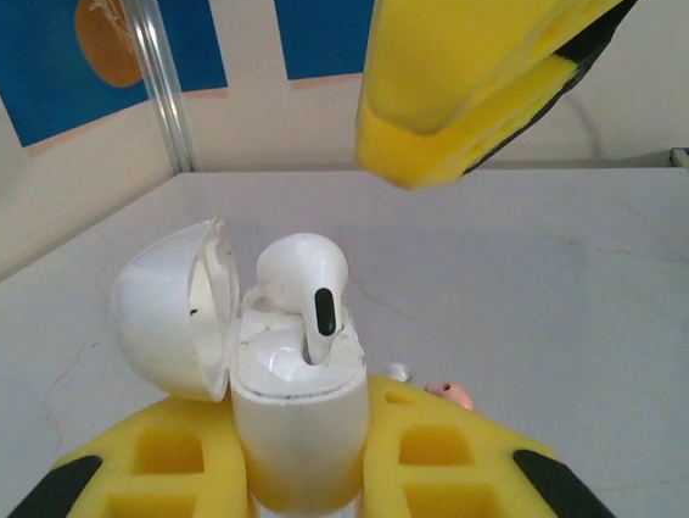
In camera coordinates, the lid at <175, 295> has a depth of 6.5 centimeters.
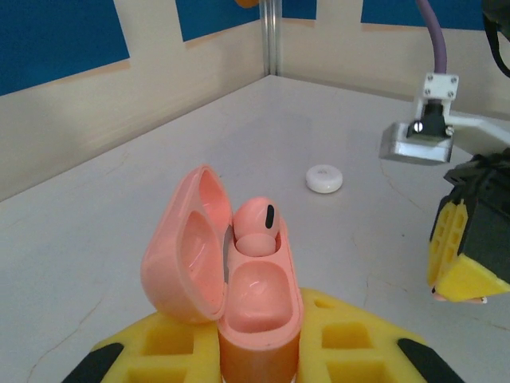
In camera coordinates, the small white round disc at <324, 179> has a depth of 41.2 centimeters.
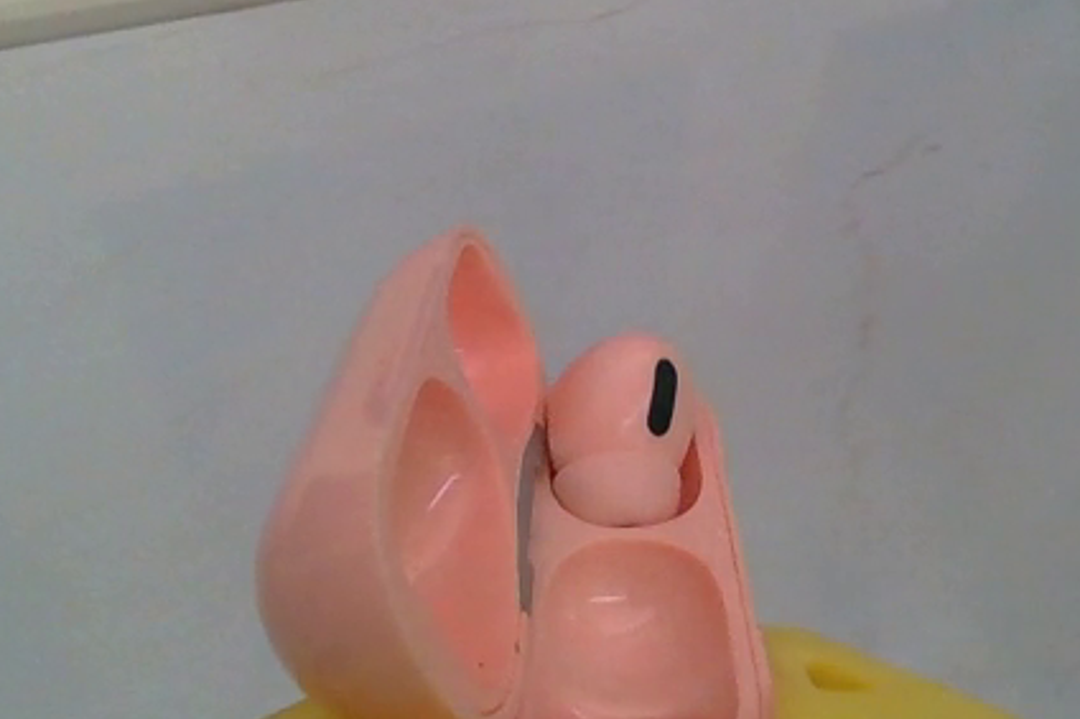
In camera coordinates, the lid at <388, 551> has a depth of 6.4 centimeters.
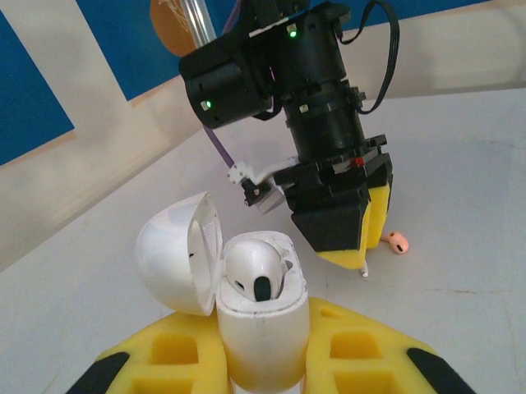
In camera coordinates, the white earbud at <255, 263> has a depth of 7.3 centimeters.
